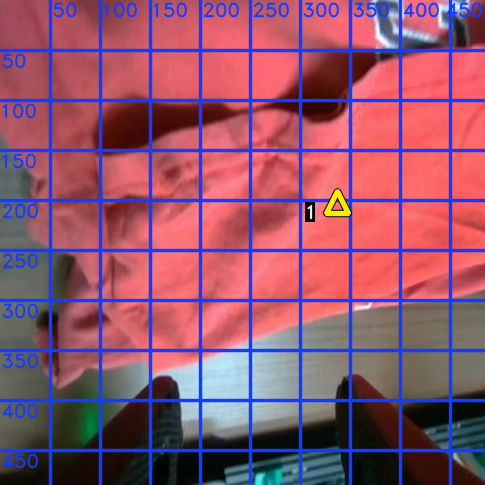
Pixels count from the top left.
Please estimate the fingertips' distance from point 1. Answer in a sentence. The distance from the fingertips to point 1 is 12.9cm.
